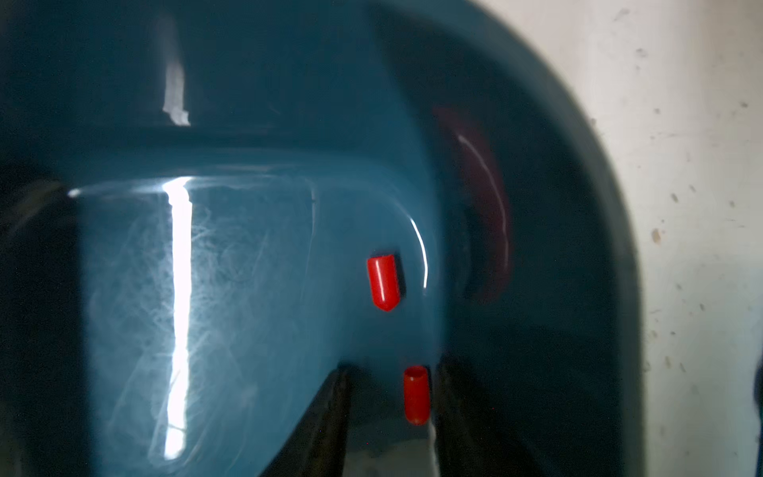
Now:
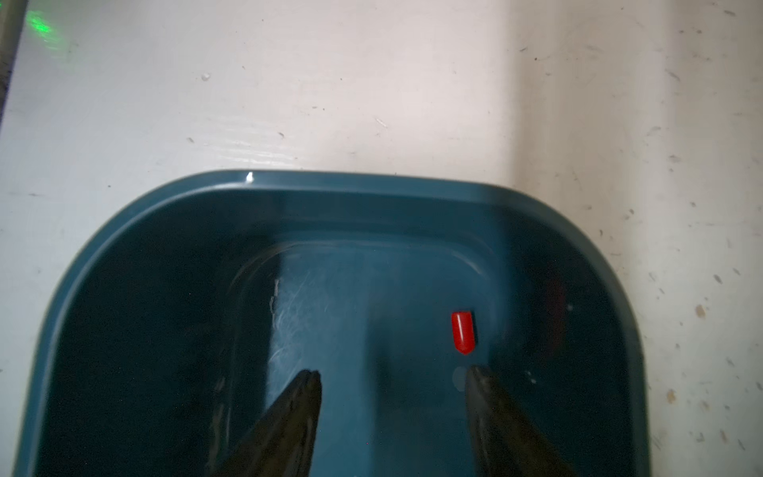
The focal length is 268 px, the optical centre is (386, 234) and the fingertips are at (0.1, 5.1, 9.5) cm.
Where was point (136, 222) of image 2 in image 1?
out of view
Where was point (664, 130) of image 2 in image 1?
[633, 15]
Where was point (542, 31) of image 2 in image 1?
out of view
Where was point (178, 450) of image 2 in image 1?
out of view
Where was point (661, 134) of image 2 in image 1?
[630, 20]
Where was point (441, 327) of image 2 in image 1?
[357, 282]
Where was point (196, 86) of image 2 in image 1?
out of view
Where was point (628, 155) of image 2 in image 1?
[591, 47]
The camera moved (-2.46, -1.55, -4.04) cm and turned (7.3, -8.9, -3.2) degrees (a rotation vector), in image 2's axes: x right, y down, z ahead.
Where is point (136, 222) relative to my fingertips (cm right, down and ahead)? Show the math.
Match in image 1: out of view, so can't triangulate
Depth: about 8.1 cm
Right of the camera = (x - centre x) * depth / focal length = (136 - 386) * 8.1 / 268 = -7.6 cm
Down from the camera = (y - centre y) * depth / focal length = (222 - 234) * 8.1 / 268 = -0.4 cm
Offset = (right, down, depth) - fingertips = (-7.6, -0.4, 8.1) - (0.1, 5.1, 9.5) = (-7.7, -5.5, -1.4) cm
If I closed now, would that point be between the fingertips? no
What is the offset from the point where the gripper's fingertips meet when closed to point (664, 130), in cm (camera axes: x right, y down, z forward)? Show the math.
Match in image 1: (633, 15)
Lens distortion: small
Corrected for the turn = (633, 15) rotated by (-7.3, 8.9, 3.2) degrees = (705, 51)
Parallax in y = 51 - 130 = -79 px
Pixels from centre = 51 - 234 = -183 px
Depth = (focal length * move down - pixels from centre * move ahead) / parallax = (268 * (-1.55) - (-183) * (-4.04)) / (-79) = (-415.4 - 739.32) / (-79) = -1154.72 / (-79) = 14.6 cm
Right of the camera: about 15.2 cm
Down from the camera: about -5.3 cm
Offset = (right, down, depth) - fingertips = (15.2, -5.3, 14.6) - (0.1, 5.1, 9.5) = (15.1, -10.4, 5.1) cm
If I closed now, would that point be between the fingertips? no
